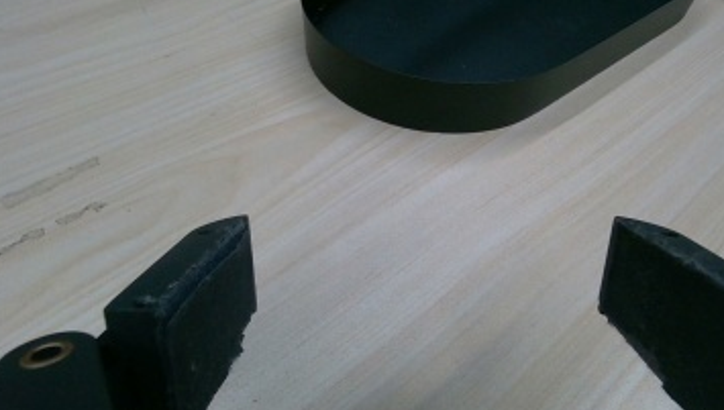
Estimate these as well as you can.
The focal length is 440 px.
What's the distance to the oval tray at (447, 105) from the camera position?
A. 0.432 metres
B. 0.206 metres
B
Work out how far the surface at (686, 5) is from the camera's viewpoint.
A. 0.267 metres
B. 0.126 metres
A
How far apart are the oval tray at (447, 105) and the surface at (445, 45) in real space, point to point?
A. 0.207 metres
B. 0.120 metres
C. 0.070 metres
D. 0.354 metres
C
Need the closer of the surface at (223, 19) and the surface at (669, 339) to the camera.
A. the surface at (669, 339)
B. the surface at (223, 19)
A
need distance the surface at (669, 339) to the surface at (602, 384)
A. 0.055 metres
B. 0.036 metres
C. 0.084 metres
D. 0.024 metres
C
